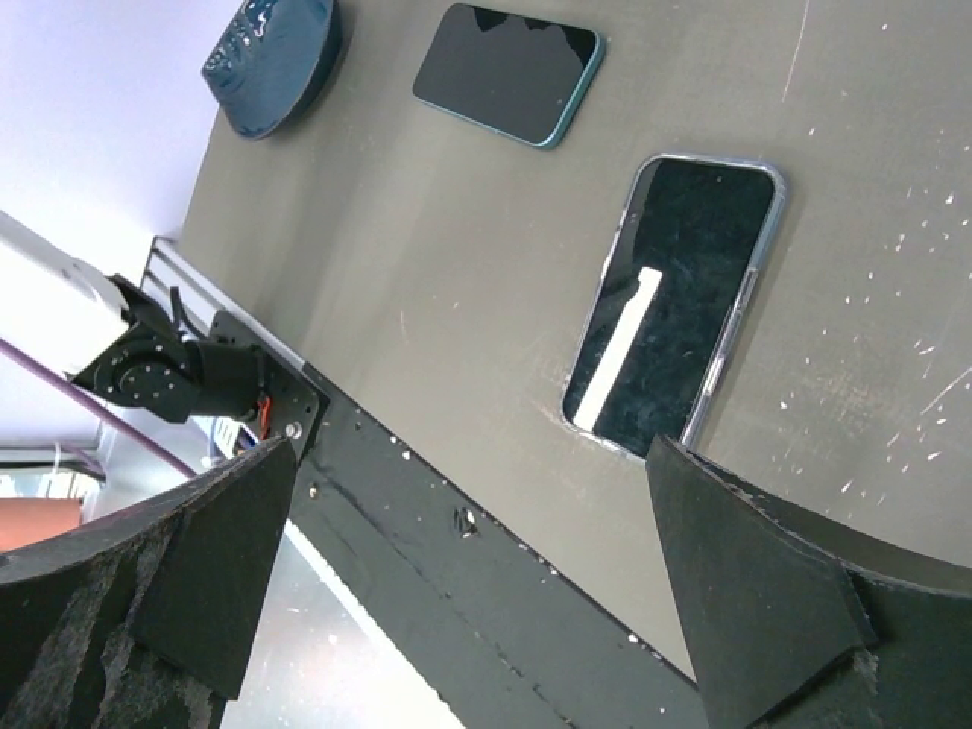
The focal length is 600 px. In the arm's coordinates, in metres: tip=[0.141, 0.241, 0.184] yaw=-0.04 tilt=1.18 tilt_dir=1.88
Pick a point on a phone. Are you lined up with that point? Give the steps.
Phone: at (687, 257)
Where the gripper would land, going straight down: (706, 464)
Gap right in the picture: about 0.002 m
Gap up in the picture: about 0.098 m
Picture right, in the arm's axes = (cos(yaw), sin(yaw)) = (cos(-0.04), sin(-0.04)) = (0.999, -0.040)
Picture up, in the arm's axes = (-sin(yaw), cos(yaw)) = (0.040, 0.999)
Move = gap right * picture right + gap up * picture up = 0.002 * (0.999, -0.040) + 0.098 * (0.040, 0.999) = (0.006, 0.098) m
Goal = tip + move = (0.141, 0.241) + (0.006, 0.098) = (0.147, 0.339) m
Distance to move = sqrt(0.006^2 + 0.098^2) = 0.098 m
Lined up (within 0.02 m)? 0.098 >= 0.02, so no
